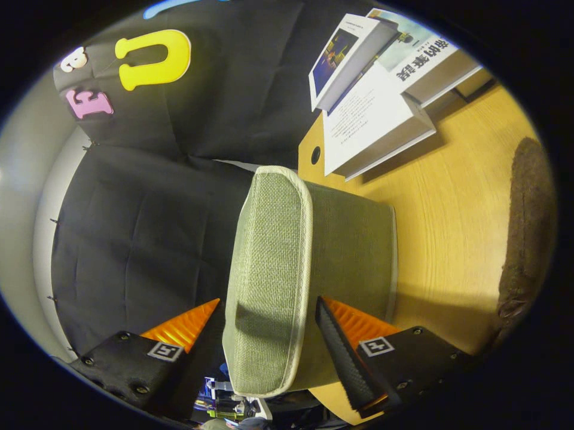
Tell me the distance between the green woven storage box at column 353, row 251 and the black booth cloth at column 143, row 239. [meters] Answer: 0.978 metres
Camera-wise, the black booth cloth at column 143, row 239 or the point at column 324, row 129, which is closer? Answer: the point at column 324, row 129
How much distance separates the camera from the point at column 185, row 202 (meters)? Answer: 0.893 metres
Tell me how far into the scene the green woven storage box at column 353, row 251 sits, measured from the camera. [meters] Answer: 0.194 metres
